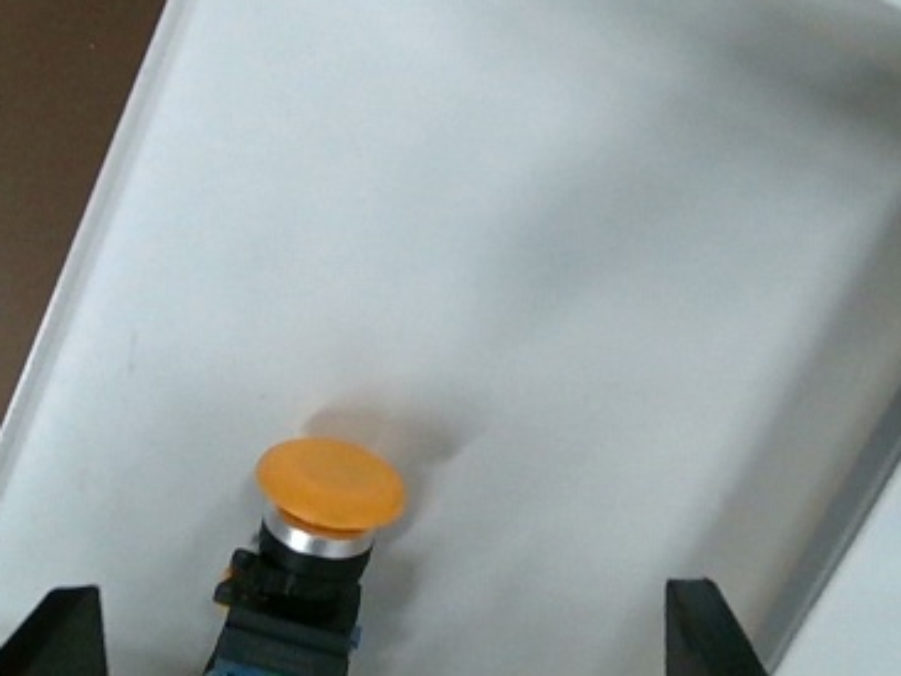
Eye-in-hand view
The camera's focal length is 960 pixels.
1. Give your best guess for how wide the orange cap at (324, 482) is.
Approximately 1.4 in.
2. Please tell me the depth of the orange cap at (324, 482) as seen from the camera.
Approximately 9.4 in.
